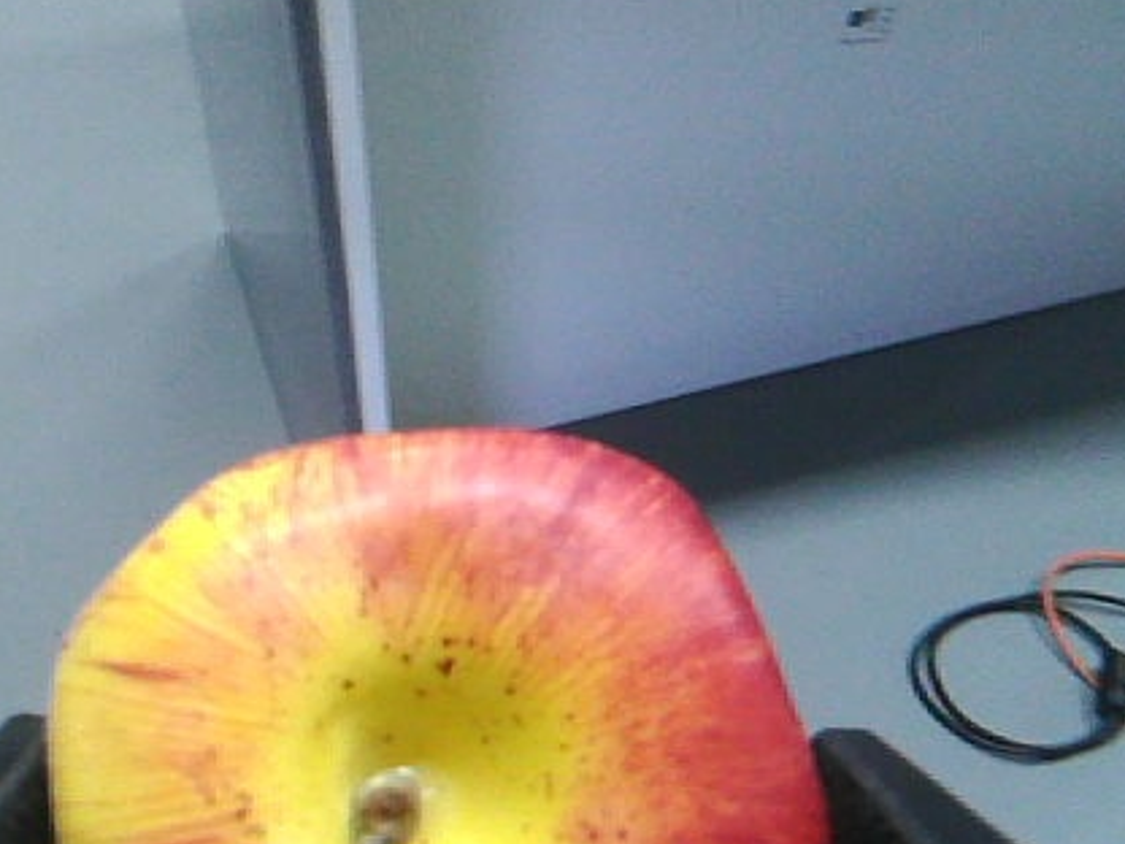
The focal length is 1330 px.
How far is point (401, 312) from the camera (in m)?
1.33
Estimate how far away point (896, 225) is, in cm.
146.4
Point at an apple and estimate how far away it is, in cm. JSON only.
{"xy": [434, 799], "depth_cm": 10.3}
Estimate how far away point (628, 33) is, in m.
1.17
